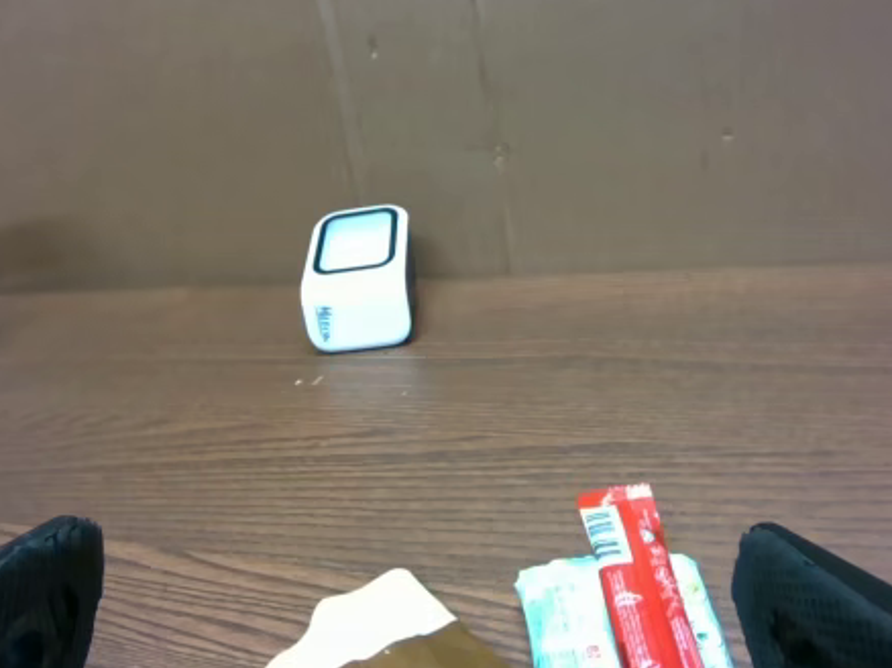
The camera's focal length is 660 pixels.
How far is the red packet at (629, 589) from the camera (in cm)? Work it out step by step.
True size ≈ 2.7 cm
Edge pixels: (605, 596), (672, 578)
Apparent size = √((672 − 605)² + (596 − 578)²) = 69 px
Distance from the camera = focal length × true size / apparent size = 660 × 2.7 / 69 = 25.8 cm
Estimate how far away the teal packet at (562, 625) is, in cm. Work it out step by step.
True size ≈ 3.2 cm
Edge pixels: (528, 633), (608, 615)
Apparent size = √((608 − 528)² + (633 − 615)²) = 82 px
Distance from the camera = focal length × true size / apparent size = 660 × 3.2 / 82 = 25.8 cm
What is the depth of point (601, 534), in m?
0.277
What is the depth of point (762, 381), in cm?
41.5
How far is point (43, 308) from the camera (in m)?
0.807
